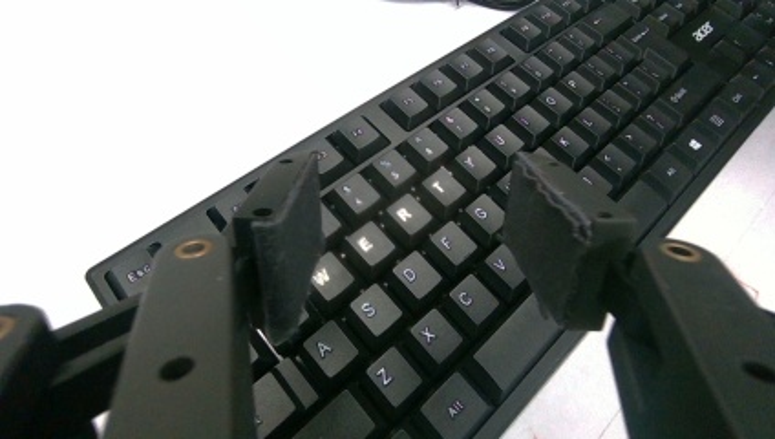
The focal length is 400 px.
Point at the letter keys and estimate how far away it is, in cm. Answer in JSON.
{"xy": [445, 189], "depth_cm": 15.5}
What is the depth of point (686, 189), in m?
0.175
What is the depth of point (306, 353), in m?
0.123
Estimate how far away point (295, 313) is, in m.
0.089
